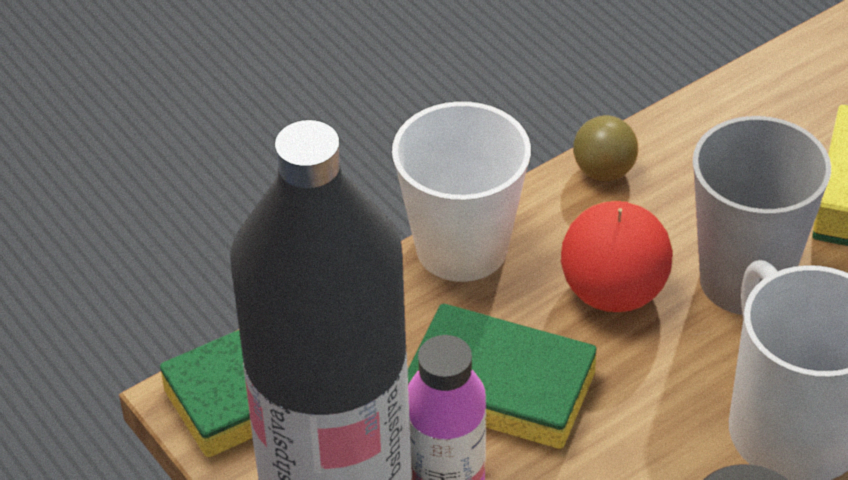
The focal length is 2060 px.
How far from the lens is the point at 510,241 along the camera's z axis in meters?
1.372

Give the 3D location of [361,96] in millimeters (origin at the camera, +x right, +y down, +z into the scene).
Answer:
(-77, -176, 2531)

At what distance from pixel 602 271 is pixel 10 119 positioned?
4.547 ft

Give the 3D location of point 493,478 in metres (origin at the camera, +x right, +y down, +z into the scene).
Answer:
(0.042, 0.143, 1.240)

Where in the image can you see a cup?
(461,166)

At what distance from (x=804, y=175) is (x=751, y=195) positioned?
46 mm

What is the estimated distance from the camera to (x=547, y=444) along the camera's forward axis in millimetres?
1253

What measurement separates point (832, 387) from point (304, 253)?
13.28 inches

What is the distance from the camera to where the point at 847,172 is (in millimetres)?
1360

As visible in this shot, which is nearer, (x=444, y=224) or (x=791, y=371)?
(x=791, y=371)

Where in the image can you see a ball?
(605, 148)

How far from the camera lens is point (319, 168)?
98.8 centimetres

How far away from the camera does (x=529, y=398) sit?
1.249m

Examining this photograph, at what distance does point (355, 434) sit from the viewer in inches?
43.14

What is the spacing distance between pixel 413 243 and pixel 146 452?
2.859ft

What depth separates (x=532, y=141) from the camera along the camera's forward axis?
97.33 inches

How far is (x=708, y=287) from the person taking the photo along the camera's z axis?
132.5 cm

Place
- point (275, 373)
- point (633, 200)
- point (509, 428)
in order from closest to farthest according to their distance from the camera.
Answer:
point (275, 373) → point (509, 428) → point (633, 200)

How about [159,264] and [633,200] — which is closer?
[633,200]
